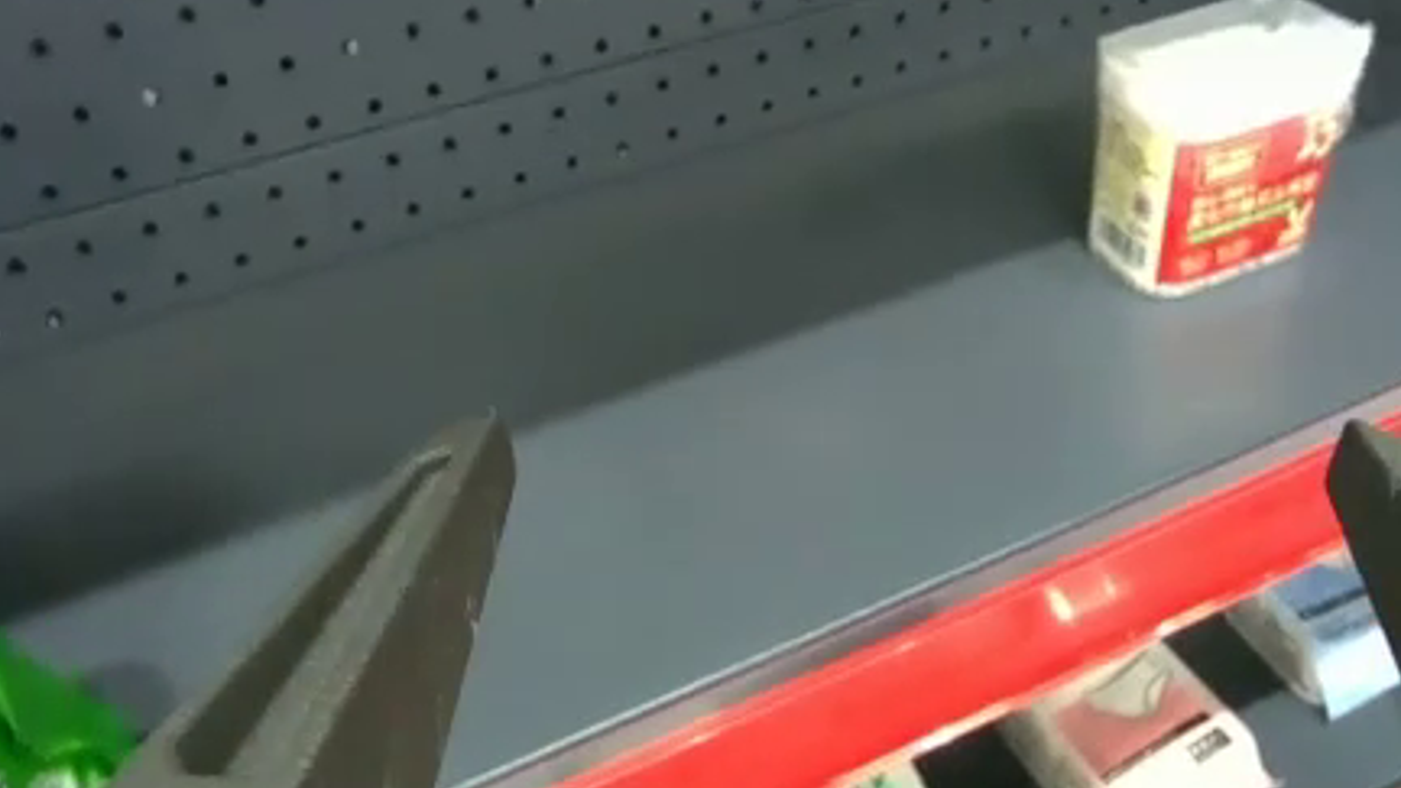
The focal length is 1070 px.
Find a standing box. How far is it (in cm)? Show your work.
Position in the image: (1227, 141)
Endpoints: (1096, 136), (1333, 147)
Size in pixels = √((1333 - 1096)² + (147 - 136)²) = 237 px
Physical size ≈ 8.0 cm
Distance from the camera = focal length × physical size / size in pixels = 1070 × 8.0 / 237 = 36.1 cm
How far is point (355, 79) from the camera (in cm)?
43.2
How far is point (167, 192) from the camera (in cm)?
42.6
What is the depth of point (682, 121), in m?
0.501
